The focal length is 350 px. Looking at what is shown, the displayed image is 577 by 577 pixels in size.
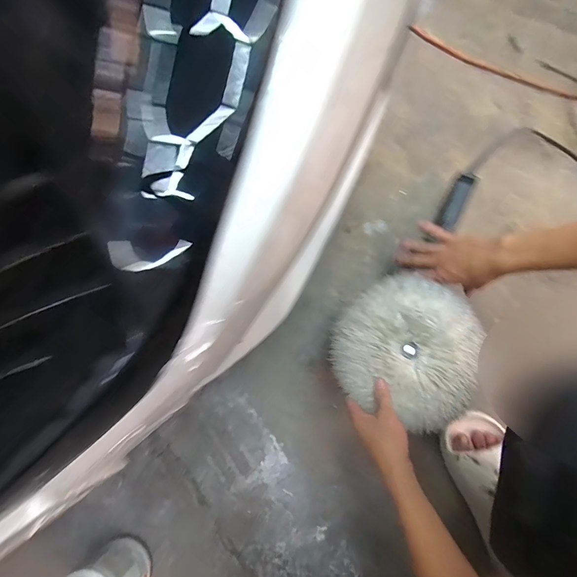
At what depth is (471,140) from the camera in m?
0.736

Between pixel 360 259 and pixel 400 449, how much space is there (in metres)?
0.367

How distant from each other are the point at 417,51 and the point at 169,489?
1022 millimetres

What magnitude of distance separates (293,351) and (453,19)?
845mm

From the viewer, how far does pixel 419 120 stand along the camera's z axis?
74.3 centimetres

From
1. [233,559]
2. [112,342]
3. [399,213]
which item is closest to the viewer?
[112,342]

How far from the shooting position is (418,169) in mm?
729

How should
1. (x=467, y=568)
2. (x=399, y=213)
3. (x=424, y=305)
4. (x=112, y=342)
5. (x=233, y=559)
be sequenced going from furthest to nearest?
(x=399, y=213)
(x=233, y=559)
(x=424, y=305)
(x=467, y=568)
(x=112, y=342)

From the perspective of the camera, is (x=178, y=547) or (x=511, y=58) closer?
(x=178, y=547)

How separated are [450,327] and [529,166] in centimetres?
45.1

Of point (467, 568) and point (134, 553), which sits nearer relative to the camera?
point (467, 568)

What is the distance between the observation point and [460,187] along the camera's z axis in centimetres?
64.5

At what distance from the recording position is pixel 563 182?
27.96 inches

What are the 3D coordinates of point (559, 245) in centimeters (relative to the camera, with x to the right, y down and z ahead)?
(33.6, -5.3, 42.7)

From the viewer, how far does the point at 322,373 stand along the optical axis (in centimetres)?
64.2

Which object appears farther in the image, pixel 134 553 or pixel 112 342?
pixel 134 553

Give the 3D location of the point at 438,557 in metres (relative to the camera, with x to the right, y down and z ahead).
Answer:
(0.147, 0.264, 0.339)

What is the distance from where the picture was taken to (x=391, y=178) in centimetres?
72.0

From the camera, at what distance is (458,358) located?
500 mm

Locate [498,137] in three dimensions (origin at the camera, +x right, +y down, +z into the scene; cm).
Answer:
(44.1, -31.7, 72.6)

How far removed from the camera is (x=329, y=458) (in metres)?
0.608

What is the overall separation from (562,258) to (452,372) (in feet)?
0.658

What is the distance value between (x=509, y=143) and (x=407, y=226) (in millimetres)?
290
